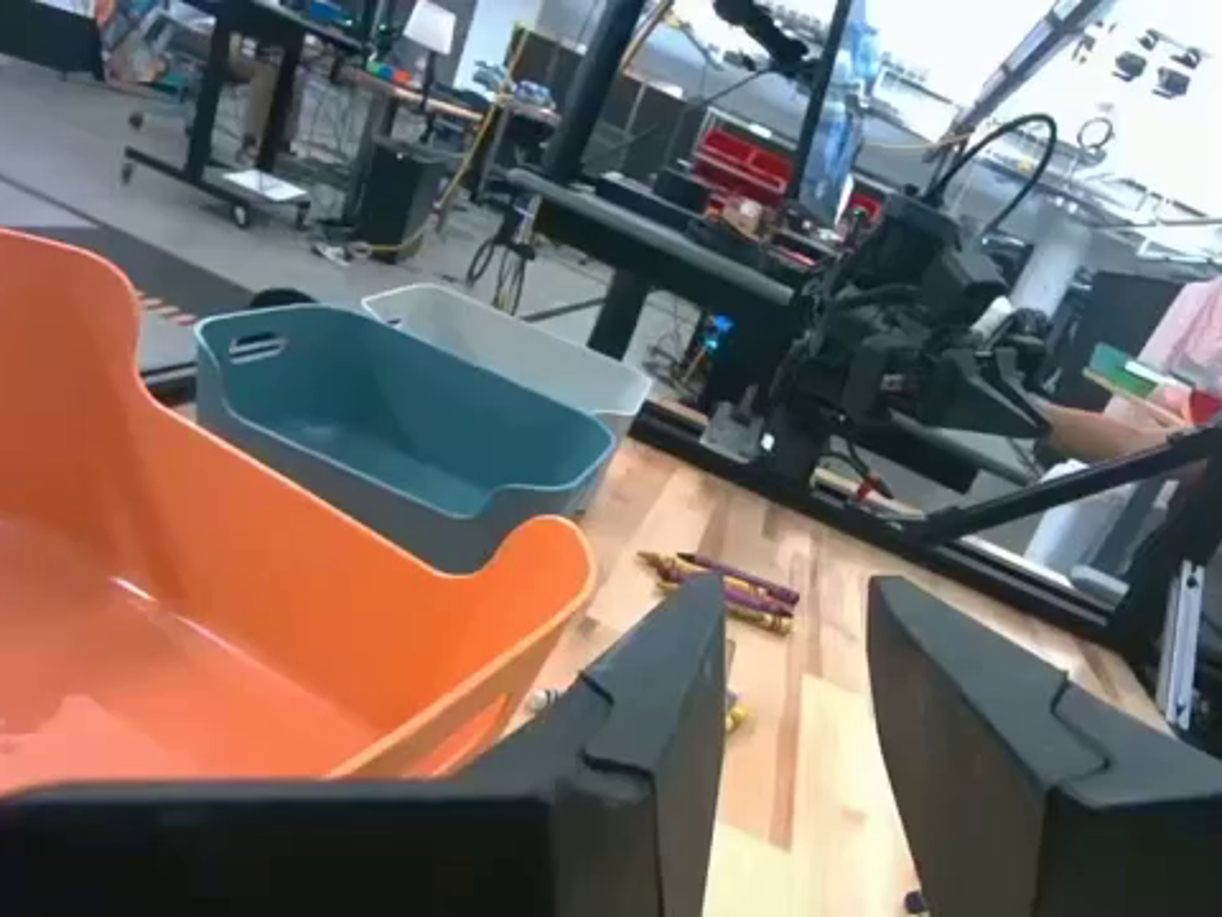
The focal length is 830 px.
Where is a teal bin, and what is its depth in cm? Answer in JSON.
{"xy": [421, 441], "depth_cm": 52.6}
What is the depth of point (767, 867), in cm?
33.9
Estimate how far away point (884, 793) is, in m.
0.421
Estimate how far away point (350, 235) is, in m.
4.195
